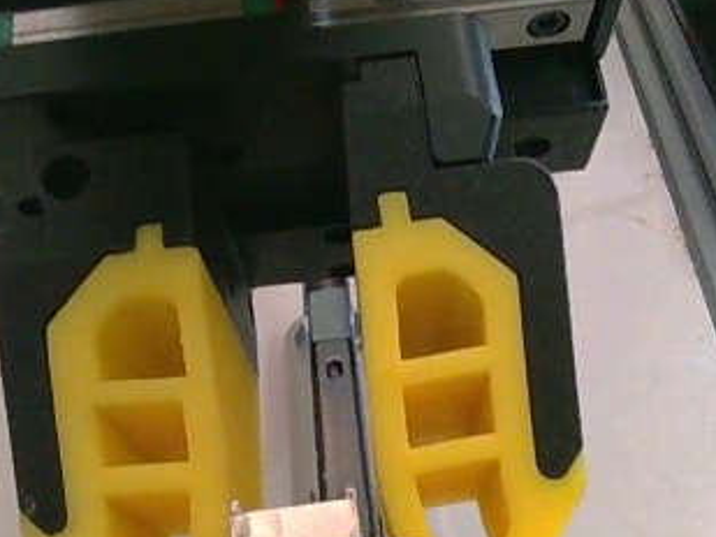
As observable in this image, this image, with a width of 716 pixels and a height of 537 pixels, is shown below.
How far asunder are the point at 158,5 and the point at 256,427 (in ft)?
0.19

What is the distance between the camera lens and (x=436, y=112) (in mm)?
111

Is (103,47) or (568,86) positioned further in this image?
(568,86)

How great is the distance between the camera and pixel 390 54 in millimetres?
114

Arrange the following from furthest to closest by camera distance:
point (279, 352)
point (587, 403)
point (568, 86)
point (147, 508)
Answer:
1. point (279, 352)
2. point (587, 403)
3. point (568, 86)
4. point (147, 508)

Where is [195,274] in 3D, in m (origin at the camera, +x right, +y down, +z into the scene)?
(-0.020, 0.001, 0.111)

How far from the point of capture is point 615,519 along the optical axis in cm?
26.8

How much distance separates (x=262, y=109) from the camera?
0.393ft

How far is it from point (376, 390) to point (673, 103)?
342mm

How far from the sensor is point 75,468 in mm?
108

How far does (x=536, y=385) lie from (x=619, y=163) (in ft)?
0.96

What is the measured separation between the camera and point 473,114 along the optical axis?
4.38 inches

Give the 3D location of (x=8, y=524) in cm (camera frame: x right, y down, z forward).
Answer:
(-11.5, 8.4, 29.3)

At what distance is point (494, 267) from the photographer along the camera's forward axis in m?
0.11

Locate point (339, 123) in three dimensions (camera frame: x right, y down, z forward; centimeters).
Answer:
(-0.3, -1.9, 12.4)

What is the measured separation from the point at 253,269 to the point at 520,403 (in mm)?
66

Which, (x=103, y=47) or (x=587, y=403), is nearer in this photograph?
(x=103, y=47)

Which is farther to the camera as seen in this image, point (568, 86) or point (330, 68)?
point (568, 86)

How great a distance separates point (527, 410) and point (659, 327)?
0.745 ft

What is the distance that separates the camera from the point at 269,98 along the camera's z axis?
11.8 cm

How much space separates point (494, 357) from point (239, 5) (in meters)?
0.06

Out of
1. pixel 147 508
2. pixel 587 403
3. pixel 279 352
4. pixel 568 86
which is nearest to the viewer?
pixel 147 508

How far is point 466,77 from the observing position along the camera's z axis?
0.368 ft
